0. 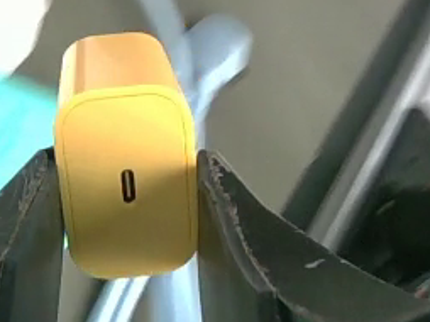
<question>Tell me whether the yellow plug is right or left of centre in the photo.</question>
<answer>Left.</answer>
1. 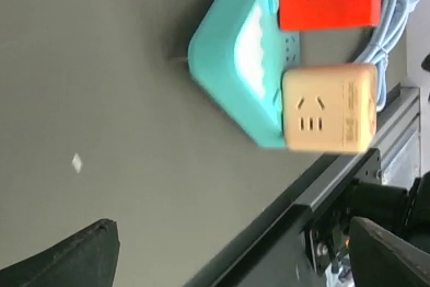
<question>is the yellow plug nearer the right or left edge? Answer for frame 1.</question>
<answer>Right.</answer>
